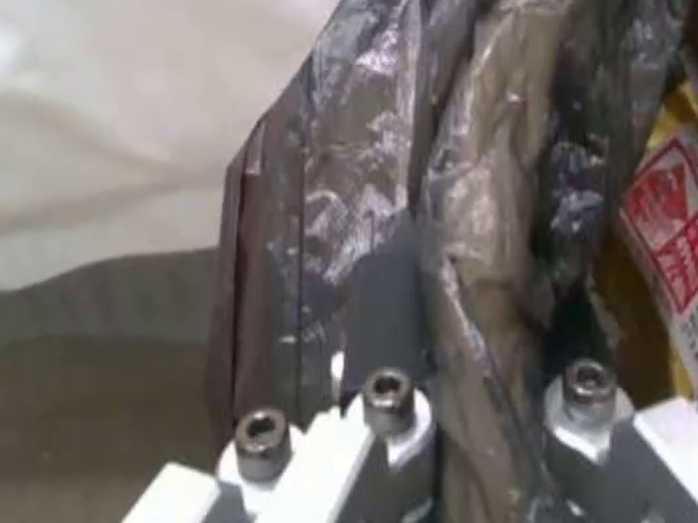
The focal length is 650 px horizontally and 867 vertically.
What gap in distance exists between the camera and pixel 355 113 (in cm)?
14.2

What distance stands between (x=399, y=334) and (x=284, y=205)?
56 mm

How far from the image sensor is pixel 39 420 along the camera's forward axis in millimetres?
579

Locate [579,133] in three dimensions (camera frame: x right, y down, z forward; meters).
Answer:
(0.041, -0.017, 0.112)

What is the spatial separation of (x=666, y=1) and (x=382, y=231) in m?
0.063

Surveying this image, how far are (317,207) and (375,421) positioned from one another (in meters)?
0.058

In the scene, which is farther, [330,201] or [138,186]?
[138,186]

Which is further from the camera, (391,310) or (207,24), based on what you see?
(207,24)

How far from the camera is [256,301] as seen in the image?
0.159m

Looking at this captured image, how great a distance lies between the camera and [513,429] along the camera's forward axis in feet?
0.310

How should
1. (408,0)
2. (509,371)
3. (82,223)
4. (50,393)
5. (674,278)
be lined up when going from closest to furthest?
(509,371) → (408,0) → (674,278) → (82,223) → (50,393)

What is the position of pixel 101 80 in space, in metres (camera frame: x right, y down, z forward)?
(-0.100, -0.056, 0.266)

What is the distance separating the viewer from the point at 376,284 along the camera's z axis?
118mm

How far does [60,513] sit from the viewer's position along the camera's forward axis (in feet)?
1.750

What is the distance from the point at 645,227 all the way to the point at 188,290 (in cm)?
45.5

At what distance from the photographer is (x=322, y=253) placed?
0.145 m

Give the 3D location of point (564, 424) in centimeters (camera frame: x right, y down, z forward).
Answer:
(3.3, 1.8, 9.6)

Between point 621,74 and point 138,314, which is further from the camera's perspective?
point 138,314

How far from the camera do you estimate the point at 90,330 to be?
623 millimetres

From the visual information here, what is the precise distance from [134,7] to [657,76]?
0.650ft

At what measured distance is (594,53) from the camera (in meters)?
0.108

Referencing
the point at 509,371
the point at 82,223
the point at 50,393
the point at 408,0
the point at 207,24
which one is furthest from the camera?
the point at 50,393

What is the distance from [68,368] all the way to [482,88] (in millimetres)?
579
